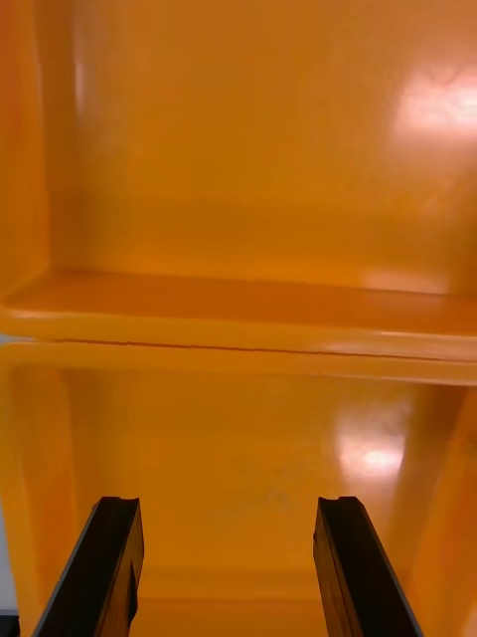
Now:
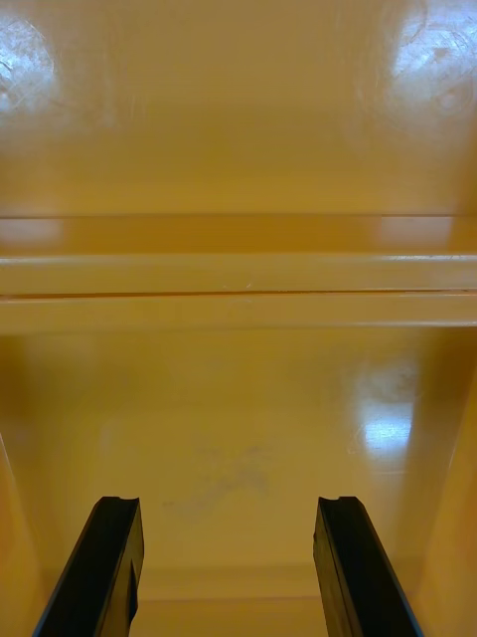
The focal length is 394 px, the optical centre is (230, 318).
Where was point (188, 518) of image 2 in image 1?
[213, 527]
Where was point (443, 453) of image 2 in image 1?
[428, 479]
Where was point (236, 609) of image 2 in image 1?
[246, 610]
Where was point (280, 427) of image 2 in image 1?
[297, 452]
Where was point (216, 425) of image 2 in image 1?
[245, 449]
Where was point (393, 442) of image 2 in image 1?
[387, 468]
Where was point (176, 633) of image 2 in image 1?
[195, 629]
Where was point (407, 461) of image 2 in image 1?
[398, 484]
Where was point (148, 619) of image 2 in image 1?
[170, 617]
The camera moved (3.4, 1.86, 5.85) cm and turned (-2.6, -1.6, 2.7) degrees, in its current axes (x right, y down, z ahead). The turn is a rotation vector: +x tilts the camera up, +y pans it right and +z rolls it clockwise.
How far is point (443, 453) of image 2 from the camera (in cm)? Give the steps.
Same point in image 1: (428, 479)
Lens distortion: small
With the camera's turn undone = (428, 479) rotated by (2.6, 1.6, -2.7) degrees = (445, 451)
Shift in x = 445 - 443 = 2 px, too small to triangulate
Depth by eye ~ 26.8 cm
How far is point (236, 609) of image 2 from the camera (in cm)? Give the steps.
Same point in image 1: (246, 610)
Lens distortion: too large to triangulate
Depth by eye ~ 31.6 cm
